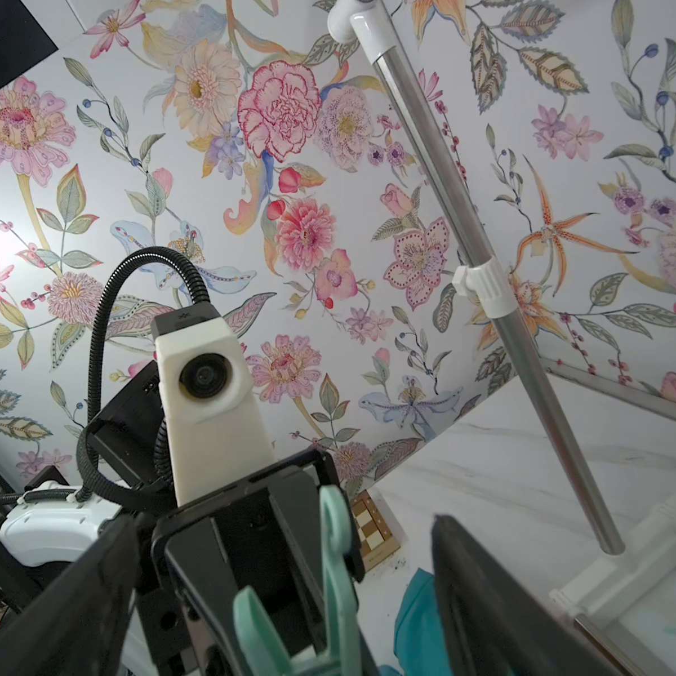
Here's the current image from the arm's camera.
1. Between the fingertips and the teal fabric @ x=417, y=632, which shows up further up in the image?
the fingertips
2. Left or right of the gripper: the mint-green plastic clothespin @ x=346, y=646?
right
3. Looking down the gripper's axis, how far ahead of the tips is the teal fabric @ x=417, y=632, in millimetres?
roughly 159 millimetres
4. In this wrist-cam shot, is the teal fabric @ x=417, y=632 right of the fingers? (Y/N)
Y
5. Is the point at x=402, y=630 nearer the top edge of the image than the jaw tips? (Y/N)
N
